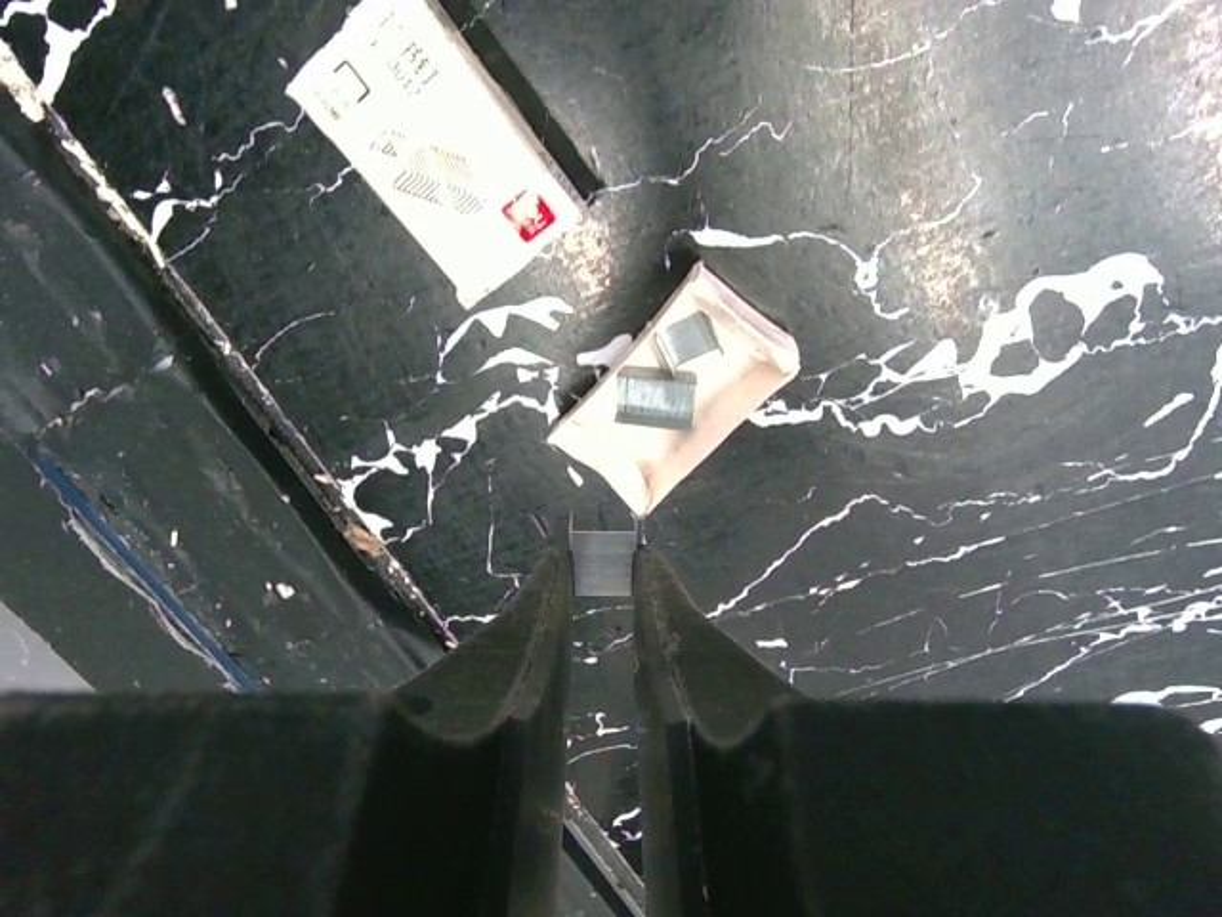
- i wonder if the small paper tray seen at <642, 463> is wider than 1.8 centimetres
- Yep
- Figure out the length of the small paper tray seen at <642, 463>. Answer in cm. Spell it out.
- Five centimetres
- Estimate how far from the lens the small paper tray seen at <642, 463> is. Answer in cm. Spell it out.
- Eighteen centimetres
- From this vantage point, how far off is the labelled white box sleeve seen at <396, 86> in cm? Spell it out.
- Fourteen centimetres
